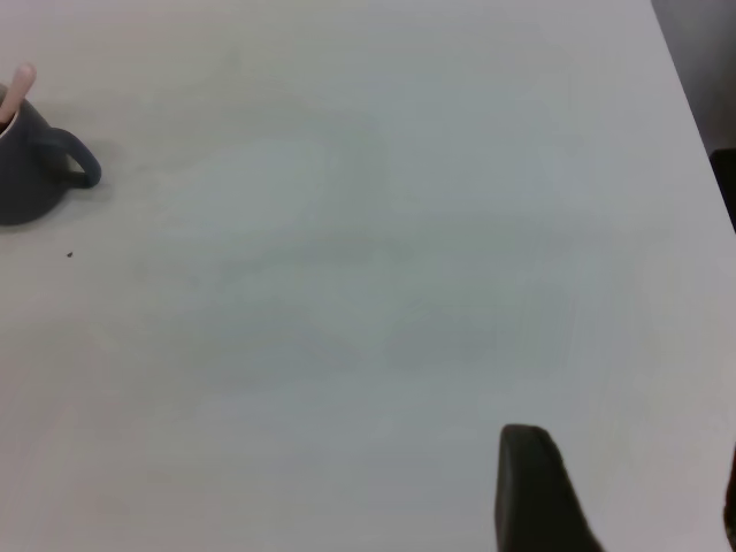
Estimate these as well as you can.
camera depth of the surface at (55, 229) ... 579 millimeters
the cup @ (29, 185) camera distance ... 556 millimeters
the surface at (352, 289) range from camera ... 545 millimeters
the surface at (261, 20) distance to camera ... 696 millimeters
